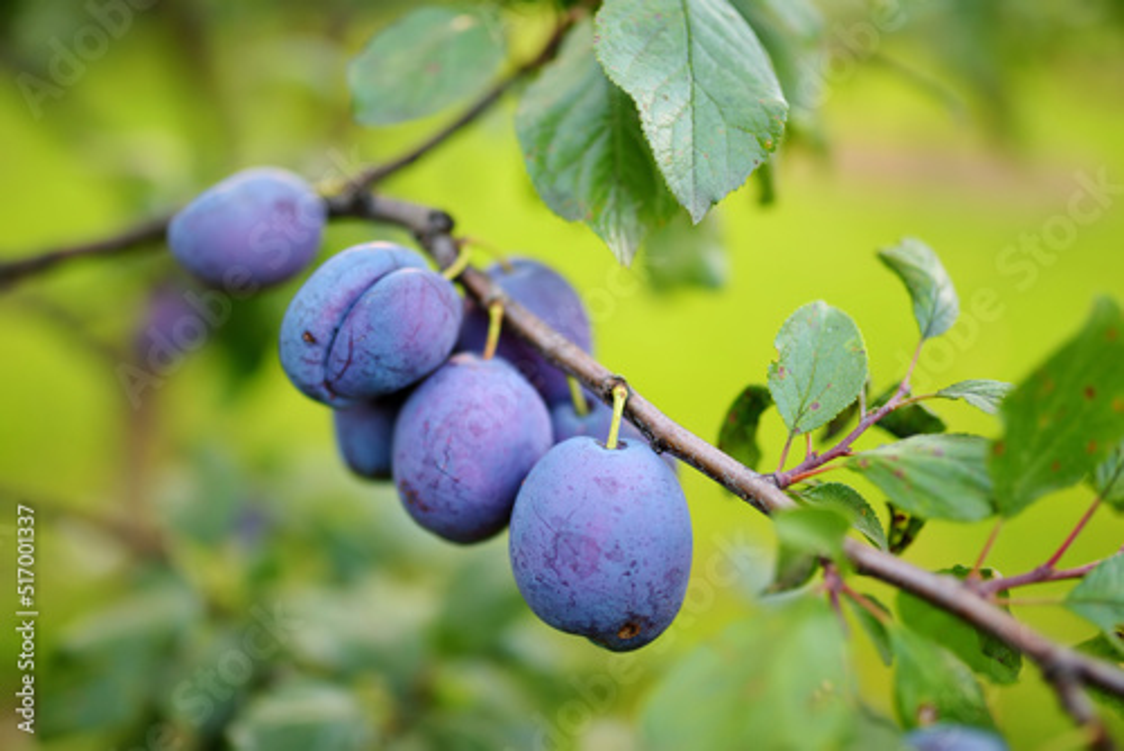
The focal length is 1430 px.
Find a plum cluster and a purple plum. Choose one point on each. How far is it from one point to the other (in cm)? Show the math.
Plum cluster: pixel (461, 408), depth ≈ 30.4 cm
Purple plum: pixel (603, 543), depth ≈ 27.8 cm
Gap in the image plane ≈ 3.9 cm
Depth gap = 30.4 - 27.8 = 2.6 cm
Total distance = √(gap in the image plane² + depth gap²) = √(3.9² + 2.6²) = 4.7 cm
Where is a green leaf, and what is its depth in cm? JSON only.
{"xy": [590, 149], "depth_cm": 32.1}
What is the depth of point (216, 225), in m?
0.35
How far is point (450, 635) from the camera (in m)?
0.46
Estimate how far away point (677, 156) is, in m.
0.29
